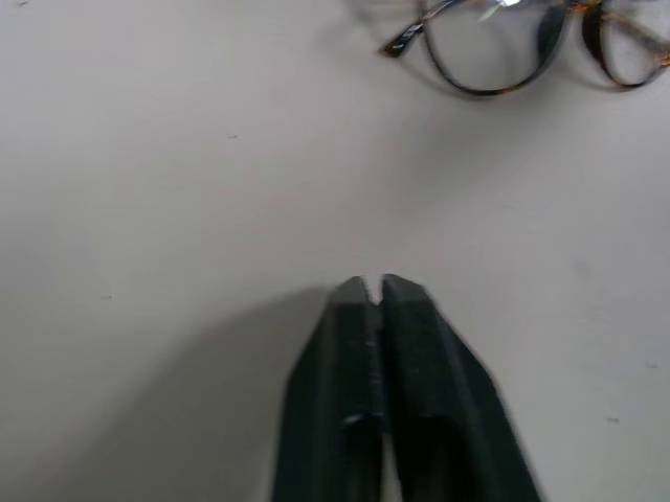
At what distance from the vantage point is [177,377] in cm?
9.3

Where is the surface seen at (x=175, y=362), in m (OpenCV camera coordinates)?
(-0.037, 0.025, 0.094)

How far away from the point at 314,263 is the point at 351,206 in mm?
20

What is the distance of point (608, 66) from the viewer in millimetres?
153

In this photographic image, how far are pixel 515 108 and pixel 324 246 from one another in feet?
0.290

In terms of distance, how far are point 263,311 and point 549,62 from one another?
0.139m

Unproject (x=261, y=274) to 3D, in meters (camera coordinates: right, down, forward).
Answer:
(-0.019, 0.006, 0.105)

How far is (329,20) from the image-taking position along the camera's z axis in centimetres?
13.6

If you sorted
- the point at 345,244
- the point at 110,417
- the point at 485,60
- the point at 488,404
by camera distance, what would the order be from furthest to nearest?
the point at 485,60, the point at 345,244, the point at 110,417, the point at 488,404

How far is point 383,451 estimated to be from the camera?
6.1cm

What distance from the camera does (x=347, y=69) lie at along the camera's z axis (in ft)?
0.432

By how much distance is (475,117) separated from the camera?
13.8cm

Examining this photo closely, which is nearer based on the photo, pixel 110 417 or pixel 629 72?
pixel 110 417

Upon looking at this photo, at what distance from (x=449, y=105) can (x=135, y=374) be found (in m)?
0.122

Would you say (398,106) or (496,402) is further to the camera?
(398,106)

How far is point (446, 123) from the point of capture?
0.134 metres

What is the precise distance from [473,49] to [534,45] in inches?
1.08

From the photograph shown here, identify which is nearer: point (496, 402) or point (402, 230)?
point (496, 402)

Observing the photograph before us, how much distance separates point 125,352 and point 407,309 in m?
0.065

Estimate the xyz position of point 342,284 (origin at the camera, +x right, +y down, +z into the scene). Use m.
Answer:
(0.002, 0.008, 0.096)

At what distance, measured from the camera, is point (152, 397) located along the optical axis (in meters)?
0.091

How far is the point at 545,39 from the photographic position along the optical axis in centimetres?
15.3

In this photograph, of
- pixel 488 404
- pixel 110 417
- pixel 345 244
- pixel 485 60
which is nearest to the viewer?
pixel 488 404
